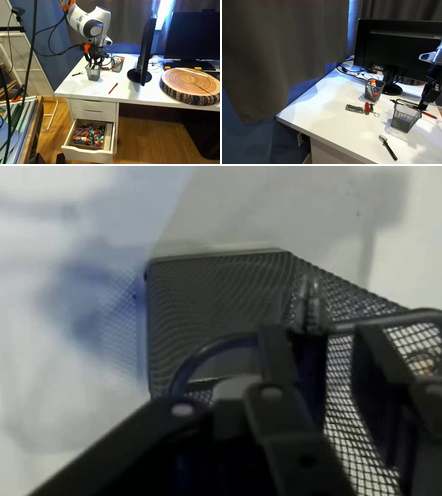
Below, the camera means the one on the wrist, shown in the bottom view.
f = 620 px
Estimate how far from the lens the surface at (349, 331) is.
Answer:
approx. 186mm
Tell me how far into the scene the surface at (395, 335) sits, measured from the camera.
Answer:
approx. 212mm
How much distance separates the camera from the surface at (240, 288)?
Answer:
approx. 240mm
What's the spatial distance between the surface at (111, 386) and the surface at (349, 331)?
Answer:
approx. 141mm
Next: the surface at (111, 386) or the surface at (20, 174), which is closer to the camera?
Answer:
the surface at (20, 174)
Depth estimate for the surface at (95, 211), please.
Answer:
approx. 251mm
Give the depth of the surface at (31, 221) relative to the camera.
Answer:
approx. 245mm
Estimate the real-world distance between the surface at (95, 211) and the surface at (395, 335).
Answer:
approx. 128mm
